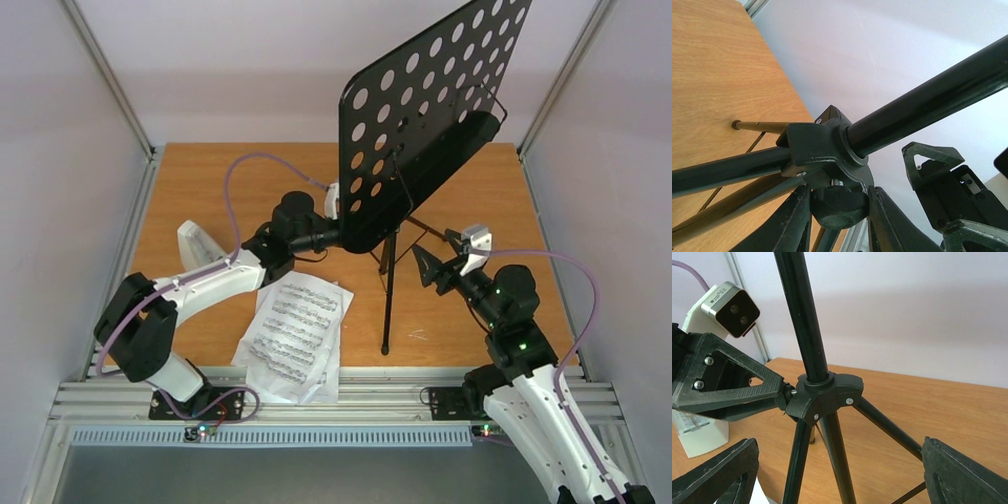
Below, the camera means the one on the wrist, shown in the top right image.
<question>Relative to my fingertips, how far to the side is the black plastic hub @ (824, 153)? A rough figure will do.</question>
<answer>left: 7 millimetres</answer>
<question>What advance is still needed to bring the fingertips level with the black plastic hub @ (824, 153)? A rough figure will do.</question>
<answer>9 millimetres</answer>
